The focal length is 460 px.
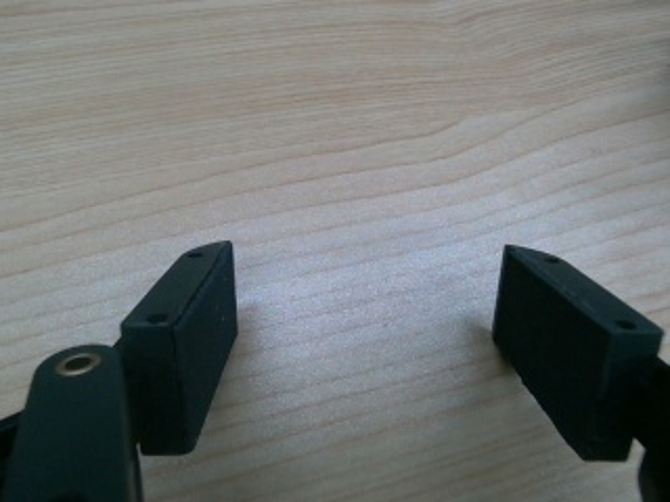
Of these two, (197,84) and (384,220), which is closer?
(384,220)

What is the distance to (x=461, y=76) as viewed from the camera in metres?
0.155

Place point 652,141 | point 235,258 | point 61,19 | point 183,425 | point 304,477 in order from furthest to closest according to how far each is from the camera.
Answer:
point 61,19 → point 652,141 → point 235,258 → point 304,477 → point 183,425

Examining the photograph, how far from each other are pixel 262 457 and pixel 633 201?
0.397 ft

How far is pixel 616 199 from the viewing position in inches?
5.17

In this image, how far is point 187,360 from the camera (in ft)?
0.222

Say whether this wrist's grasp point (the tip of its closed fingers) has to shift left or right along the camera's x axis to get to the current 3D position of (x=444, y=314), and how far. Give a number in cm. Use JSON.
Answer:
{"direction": "right", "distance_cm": 2.1}

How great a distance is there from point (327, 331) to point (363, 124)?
69mm

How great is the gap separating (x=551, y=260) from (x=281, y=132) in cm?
8.8

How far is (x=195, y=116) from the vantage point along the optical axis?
0.468 ft

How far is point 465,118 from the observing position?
0.476 feet

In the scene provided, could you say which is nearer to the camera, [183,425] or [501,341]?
[183,425]

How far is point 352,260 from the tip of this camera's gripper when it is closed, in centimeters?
0.8

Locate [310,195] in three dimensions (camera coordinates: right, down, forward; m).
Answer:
(-0.007, -0.016, 0.129)

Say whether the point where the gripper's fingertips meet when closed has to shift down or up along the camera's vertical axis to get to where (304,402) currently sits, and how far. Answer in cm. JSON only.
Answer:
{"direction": "down", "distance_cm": 2.6}

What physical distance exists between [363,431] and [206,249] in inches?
2.03

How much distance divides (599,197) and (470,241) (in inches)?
1.67

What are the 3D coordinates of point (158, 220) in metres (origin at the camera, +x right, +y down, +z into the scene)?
(-0.049, -0.008, 0.123)

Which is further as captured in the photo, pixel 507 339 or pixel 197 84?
pixel 197 84

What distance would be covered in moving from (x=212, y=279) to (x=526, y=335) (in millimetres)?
58

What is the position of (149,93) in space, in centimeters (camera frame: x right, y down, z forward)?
(-6.1, -5.2, 14.7)

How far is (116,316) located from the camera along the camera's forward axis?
0.110 metres

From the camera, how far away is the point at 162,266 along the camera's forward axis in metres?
0.117

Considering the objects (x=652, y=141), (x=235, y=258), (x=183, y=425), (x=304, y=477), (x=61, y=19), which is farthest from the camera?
(x=61, y=19)

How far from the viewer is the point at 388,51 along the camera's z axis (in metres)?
0.160

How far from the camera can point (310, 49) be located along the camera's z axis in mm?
160

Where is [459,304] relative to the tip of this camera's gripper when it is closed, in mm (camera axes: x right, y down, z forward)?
(24, 6, 0)
